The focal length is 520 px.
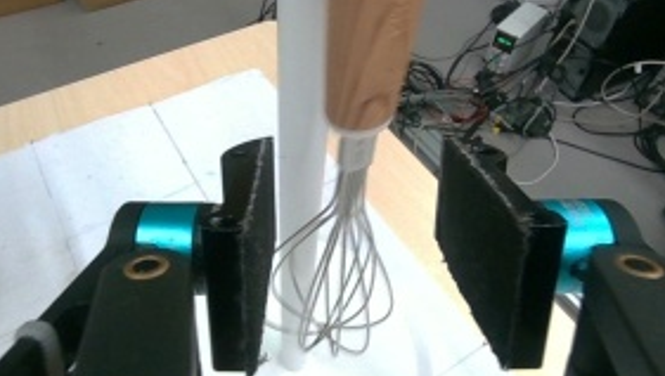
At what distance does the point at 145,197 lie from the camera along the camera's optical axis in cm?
47.8

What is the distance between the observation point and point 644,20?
138.4 cm

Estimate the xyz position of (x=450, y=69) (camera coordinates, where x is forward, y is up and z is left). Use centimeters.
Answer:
(163.8, 37.7, -37.3)

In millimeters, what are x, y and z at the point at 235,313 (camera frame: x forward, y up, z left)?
(78, -19, 15)

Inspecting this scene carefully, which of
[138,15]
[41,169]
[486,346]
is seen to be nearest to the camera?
[486,346]

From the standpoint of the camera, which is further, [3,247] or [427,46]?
[427,46]

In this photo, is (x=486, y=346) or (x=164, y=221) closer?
(x=164, y=221)

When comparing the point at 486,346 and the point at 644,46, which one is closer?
the point at 486,346

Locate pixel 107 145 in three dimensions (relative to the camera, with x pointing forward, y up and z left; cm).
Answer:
(51.4, 4.4, 23.1)

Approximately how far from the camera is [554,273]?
0.08 meters

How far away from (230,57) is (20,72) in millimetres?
1194

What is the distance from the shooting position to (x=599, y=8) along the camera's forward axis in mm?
1364

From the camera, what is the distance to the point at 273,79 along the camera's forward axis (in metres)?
0.61

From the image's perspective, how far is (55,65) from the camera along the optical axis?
4.972 ft

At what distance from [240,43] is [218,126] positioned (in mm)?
169

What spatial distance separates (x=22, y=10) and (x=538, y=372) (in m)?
1.89

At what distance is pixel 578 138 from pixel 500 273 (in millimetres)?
1560

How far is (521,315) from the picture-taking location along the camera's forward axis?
0.08 meters

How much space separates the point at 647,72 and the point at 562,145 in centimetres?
31.7

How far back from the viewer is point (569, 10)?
145.3cm

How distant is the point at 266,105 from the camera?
1.850 feet

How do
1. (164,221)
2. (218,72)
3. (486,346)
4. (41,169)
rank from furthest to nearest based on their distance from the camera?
(218,72) > (41,169) > (486,346) > (164,221)

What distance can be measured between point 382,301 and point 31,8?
5.865ft
